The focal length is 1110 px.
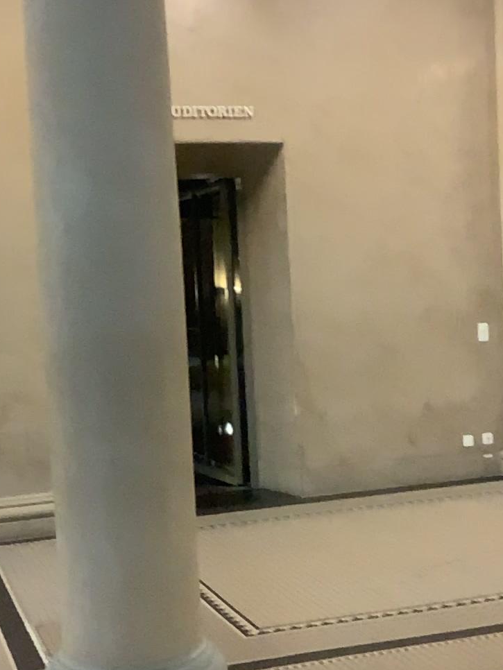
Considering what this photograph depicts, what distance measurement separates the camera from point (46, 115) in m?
3.78

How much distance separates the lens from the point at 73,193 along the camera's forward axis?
385cm

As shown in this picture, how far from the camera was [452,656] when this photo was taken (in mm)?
4462

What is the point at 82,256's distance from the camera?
3.87 meters

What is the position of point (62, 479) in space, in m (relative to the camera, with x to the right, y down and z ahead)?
(-0.67, 0.52, 3.94)

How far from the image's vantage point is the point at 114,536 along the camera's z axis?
3.96 metres

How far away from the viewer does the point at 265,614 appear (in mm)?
4894

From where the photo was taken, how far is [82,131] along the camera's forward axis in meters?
3.85

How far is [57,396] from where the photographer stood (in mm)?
3897

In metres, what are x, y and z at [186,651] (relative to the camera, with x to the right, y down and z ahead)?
(-0.24, 1.16, 4.07)

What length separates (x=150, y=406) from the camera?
400cm
